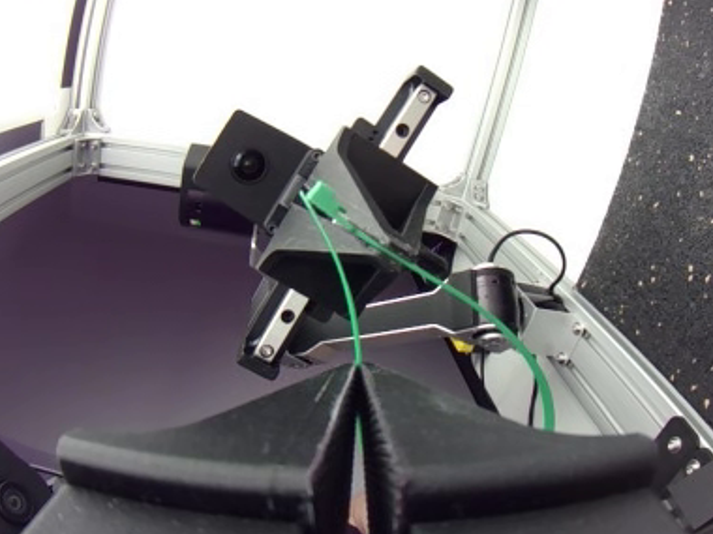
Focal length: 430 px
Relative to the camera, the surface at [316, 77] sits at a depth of 69.7 centimetres.
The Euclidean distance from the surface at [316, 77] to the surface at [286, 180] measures 57.1 centimetres.
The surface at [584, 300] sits 44.0 centimetres from the camera.
